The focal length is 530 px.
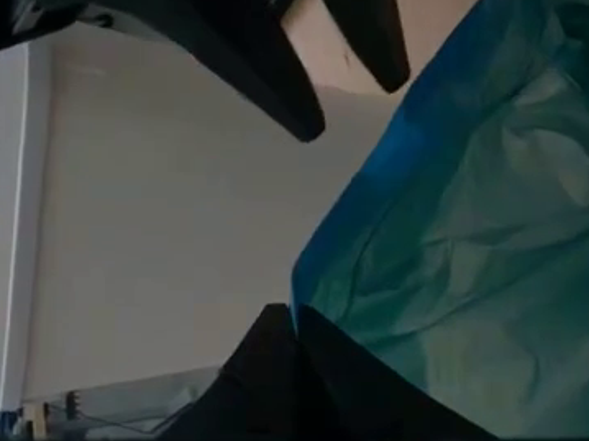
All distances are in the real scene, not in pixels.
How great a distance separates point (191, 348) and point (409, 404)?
0.261m

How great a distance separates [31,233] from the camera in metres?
0.235

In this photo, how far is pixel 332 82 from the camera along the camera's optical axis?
51.3 cm

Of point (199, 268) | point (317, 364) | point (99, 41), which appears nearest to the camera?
point (317, 364)

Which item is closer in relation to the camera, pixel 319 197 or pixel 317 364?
pixel 317 364

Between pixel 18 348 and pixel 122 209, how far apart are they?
91mm

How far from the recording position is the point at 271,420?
0.198 feet

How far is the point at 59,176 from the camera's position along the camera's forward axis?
0.768 ft

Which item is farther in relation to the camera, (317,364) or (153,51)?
(153,51)

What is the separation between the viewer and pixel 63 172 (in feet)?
0.769

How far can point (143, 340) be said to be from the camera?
29.2 centimetres

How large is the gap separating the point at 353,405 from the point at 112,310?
9.25 inches

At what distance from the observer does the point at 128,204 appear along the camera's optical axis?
0.838 feet

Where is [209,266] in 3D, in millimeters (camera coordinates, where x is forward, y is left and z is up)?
(292, 48, -26)

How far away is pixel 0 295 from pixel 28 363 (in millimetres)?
111

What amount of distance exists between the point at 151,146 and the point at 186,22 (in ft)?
0.477

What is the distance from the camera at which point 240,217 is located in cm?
29.0

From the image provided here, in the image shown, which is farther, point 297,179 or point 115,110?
point 297,179

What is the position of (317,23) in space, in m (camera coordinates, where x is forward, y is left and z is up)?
(0.539, -0.021, 0.196)

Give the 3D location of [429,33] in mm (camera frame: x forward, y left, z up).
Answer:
(414, -100, 141)

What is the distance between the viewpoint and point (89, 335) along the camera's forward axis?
275mm

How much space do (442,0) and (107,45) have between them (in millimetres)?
271

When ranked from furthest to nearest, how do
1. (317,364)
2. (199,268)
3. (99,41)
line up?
1. (199,268)
2. (99,41)
3. (317,364)
